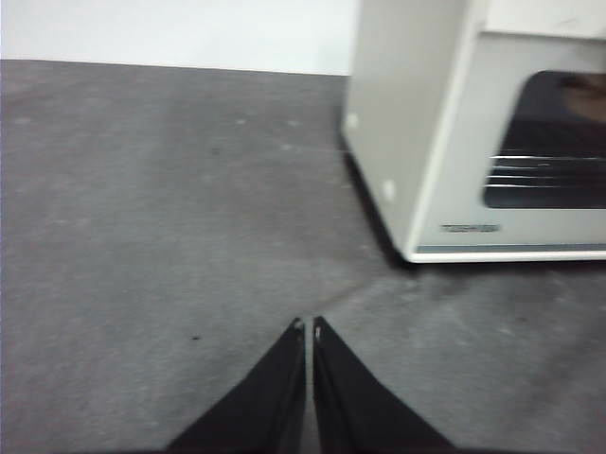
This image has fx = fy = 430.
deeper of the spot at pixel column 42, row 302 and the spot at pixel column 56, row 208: spot at pixel column 56, row 208
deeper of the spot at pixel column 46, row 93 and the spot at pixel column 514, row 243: spot at pixel column 46, row 93
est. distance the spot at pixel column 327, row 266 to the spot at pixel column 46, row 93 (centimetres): 45.0
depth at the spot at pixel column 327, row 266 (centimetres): 32.3
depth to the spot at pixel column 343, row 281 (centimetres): 31.1
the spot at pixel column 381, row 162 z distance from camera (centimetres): 33.1
